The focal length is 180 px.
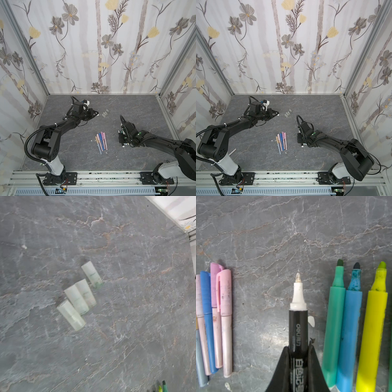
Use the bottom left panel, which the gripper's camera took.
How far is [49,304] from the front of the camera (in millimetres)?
221

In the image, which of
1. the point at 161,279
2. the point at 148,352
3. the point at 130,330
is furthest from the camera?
the point at 161,279

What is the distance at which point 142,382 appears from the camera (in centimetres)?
29.9

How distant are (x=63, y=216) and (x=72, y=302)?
11.1 centimetres

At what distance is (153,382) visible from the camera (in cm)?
32.1

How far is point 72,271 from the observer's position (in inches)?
9.87

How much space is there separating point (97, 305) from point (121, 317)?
0.177 feet

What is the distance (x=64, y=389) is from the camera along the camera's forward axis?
209 mm

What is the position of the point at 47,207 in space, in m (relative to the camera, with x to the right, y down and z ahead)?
(-0.059, -0.099, 0.247)

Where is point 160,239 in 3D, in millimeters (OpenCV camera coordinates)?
(168, -136, 458)

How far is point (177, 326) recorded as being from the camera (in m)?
0.44

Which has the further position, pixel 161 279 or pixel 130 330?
pixel 161 279

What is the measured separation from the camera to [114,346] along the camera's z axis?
0.897 ft

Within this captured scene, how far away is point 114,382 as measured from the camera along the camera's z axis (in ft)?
0.85

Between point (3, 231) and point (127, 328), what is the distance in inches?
8.12

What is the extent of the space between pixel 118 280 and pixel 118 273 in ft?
0.04

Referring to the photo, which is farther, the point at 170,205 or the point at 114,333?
the point at 170,205

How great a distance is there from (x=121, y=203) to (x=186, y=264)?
32.7cm

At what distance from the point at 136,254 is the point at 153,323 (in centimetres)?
13.9

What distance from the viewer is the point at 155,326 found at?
36.2 centimetres

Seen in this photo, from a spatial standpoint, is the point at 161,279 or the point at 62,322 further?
the point at 161,279

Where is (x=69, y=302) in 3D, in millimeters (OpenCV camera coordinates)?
(-33, 10, 234)

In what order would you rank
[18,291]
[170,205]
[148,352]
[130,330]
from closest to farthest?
[18,291] < [130,330] < [148,352] < [170,205]
